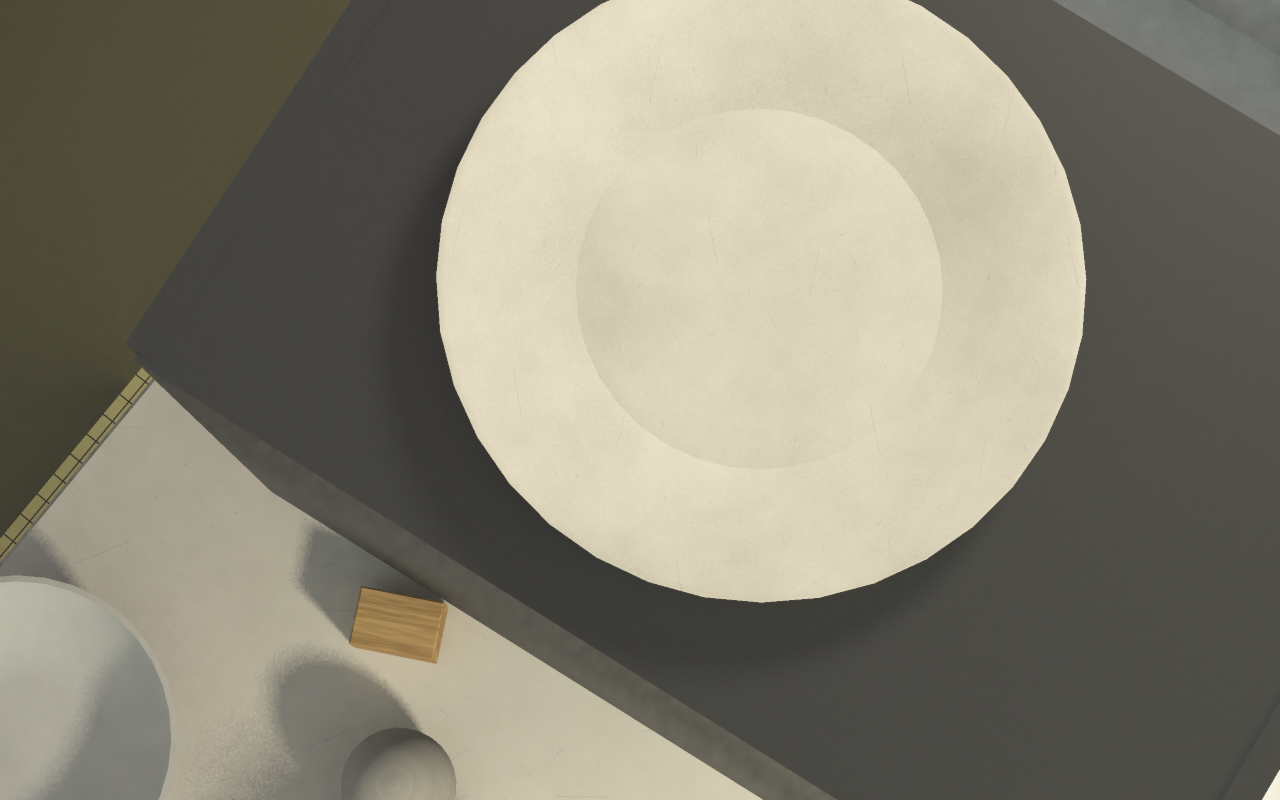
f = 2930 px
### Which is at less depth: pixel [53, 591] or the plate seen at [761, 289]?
The plate seen at [761, 289].

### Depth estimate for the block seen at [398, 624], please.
1.46m.

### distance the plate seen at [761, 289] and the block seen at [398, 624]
0.43m.

